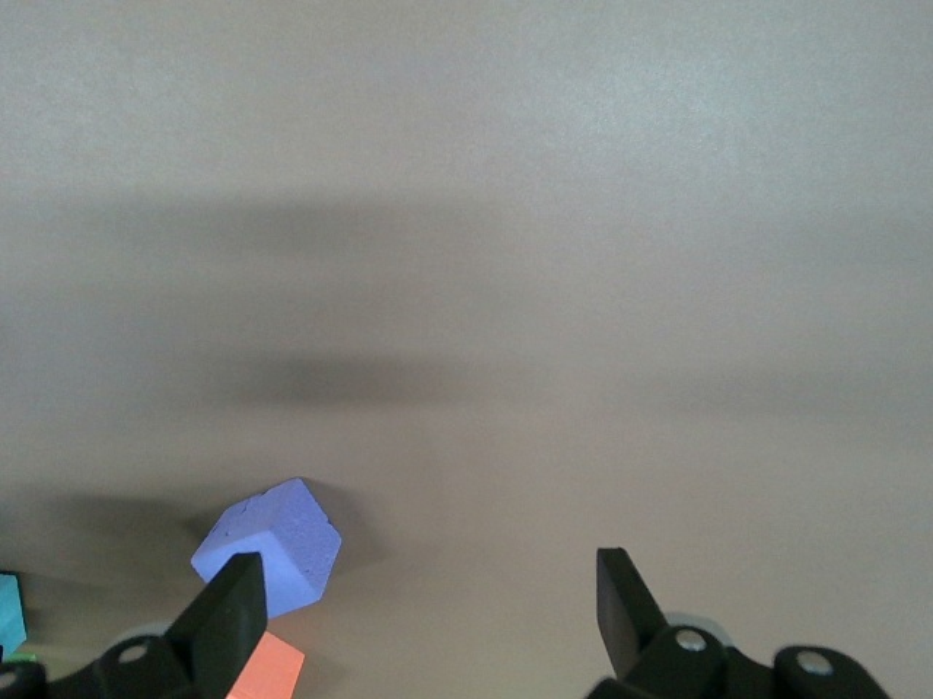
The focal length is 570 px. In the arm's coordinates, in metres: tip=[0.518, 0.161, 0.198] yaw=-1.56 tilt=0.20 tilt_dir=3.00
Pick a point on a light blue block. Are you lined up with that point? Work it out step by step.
Light blue block: at (283, 524)
Where the gripper would land: (459, 348)
Offset right in the image ~ -0.108 m
Offset up in the image ~ -0.101 m
Image right, in the arm's axes = (cos(yaw), sin(yaw)) = (cos(-1.56), sin(-1.56)) = (0.011, -1.000)
Image up, in the arm's axes = (-sin(yaw), cos(yaw)) = (1.000, 0.011)
Move = offset right * image right + offset up * image up = -0.108 * (0.011, -1.000) + (-0.101) * (1.000, 0.011) = (-0.102, 0.107) m
Target = tip + move = (0.518, 0.161) + (-0.102, 0.107) = (0.416, 0.268) m
Length of the move = sqrt((-0.102)**2 + 0.107**2) = 0.148 m
Lined up (within 0.02 m)? 0.148 >= 0.02, so no
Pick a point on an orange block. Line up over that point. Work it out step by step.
Orange block: at (270, 673)
Where the gripper would land: (459, 348)
Offset right in the image ~ -0.140 m
Offset up in the image ~ -0.240 m
Image right, in the arm's axes = (cos(yaw), sin(yaw)) = (cos(-1.56), sin(-1.56)) = (0.011, -1.000)
Image up, in the arm's axes = (-sin(yaw), cos(yaw)) = (1.000, 0.011)
Move = offset right * image right + offset up * image up = -0.140 * (0.011, -1.000) + (-0.240) * (1.000, 0.011) = (-0.242, 0.137) m
Target = tip + move = (0.518, 0.161) + (-0.242, 0.137) = (0.276, 0.298) m
Length of the move = sqrt((-0.242)**2 + 0.137**2) = 0.278 m
Lined up to begin with (within 0.02 m)? 0.278 >= 0.02, so no
